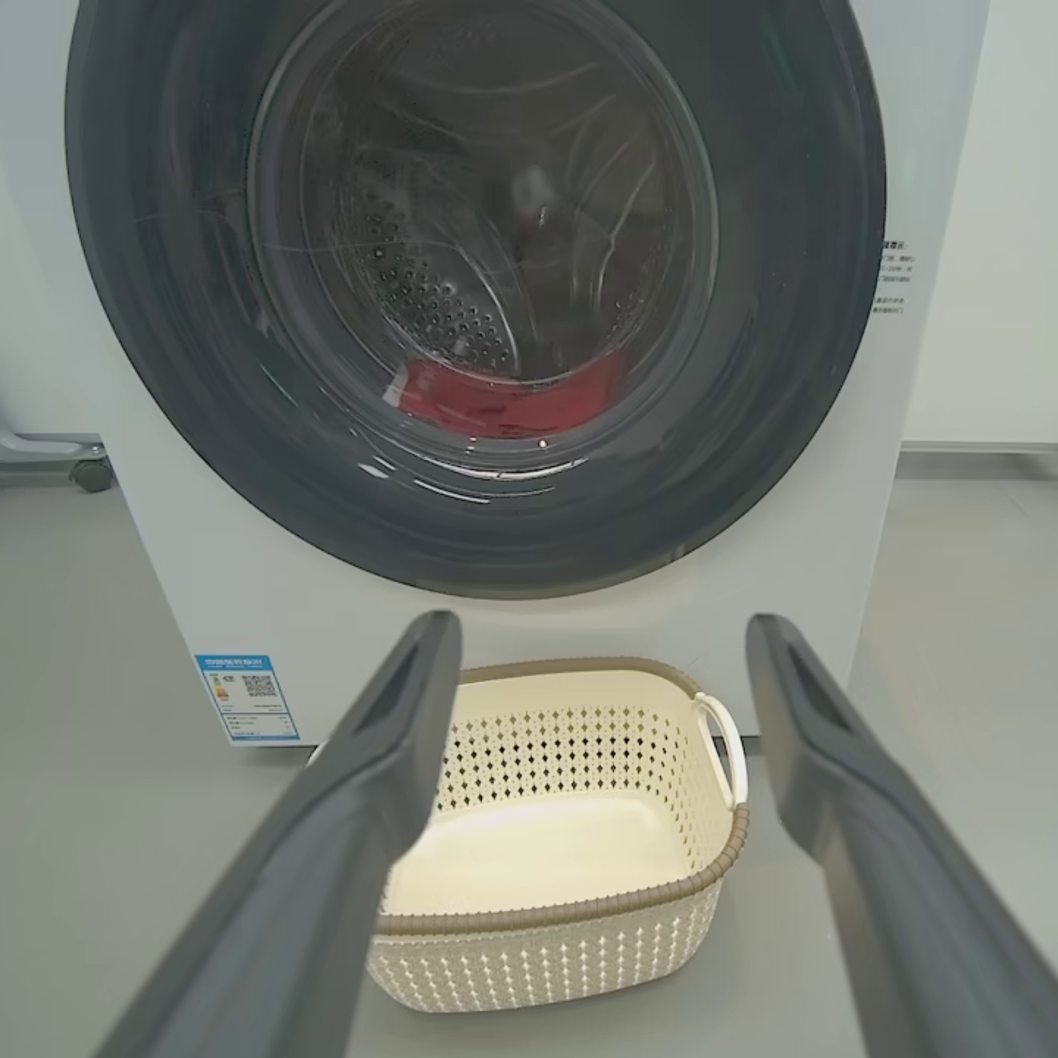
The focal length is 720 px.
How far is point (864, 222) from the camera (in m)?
0.41
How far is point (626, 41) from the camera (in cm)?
39.8
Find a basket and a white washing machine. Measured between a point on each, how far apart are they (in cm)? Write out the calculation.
Basket: at (560, 751), depth ≈ 63.9 cm
White washing machine: at (488, 252), depth ≈ 51.3 cm
Gap in the image plane ≈ 39.3 cm
Depth gap = 63.9 - 51.3 = 12.6 cm
Total distance = sqrt(gap in the image plane^2 + depth gap^2) = sqrt(39.3^2 + 12.6^2) = 41.3 cm
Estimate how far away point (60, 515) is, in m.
1.16
